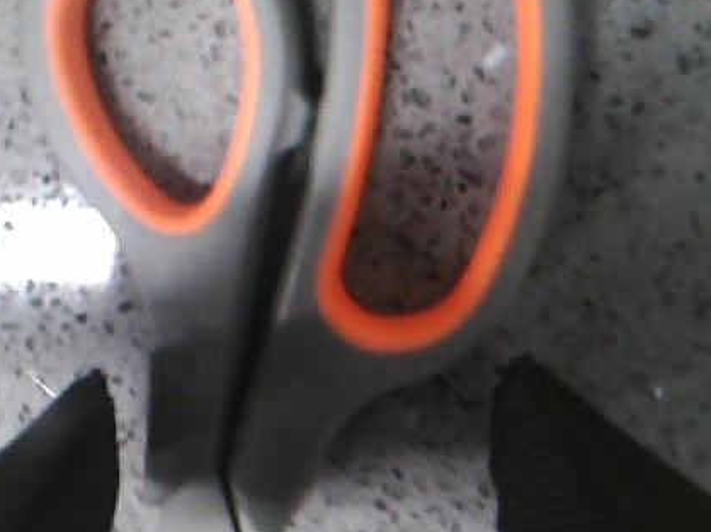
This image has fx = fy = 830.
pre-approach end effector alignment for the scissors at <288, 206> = left by 0.4 cm; up by 2.9 cm
